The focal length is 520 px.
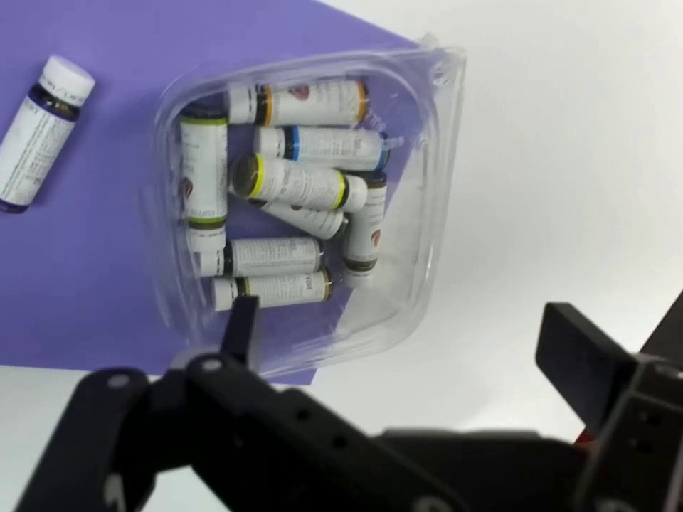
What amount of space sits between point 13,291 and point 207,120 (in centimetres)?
15.7

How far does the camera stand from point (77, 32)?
0.245 metres

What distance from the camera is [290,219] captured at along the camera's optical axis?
0.307 meters

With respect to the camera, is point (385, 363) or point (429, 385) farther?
point (429, 385)

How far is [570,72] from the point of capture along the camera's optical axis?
36.3 cm

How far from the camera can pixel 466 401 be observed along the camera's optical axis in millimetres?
504

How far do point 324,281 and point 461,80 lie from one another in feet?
0.505

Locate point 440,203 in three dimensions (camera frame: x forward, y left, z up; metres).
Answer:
(0.376, -0.070, 0.038)

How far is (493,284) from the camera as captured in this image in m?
0.438

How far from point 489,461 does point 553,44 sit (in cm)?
32.7

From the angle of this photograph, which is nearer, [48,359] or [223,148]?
[223,148]

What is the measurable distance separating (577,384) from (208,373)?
3.86 inches

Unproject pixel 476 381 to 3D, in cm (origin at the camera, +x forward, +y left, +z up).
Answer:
(49.4, -12.4, -11.7)

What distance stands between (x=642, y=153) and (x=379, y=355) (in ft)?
0.854

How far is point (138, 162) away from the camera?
0.284 m

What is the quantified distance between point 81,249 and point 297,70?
0.529ft

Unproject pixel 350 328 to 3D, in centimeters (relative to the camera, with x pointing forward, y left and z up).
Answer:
(40.2, -0.6, -5.6)

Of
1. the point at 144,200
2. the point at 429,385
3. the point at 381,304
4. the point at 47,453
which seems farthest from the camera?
the point at 429,385

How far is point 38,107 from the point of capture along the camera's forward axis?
0.768ft

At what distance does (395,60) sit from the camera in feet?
1.016

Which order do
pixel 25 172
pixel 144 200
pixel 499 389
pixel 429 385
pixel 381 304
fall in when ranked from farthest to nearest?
pixel 499 389, pixel 429 385, pixel 381 304, pixel 144 200, pixel 25 172

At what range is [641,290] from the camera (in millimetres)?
515

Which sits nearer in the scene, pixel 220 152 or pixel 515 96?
pixel 220 152
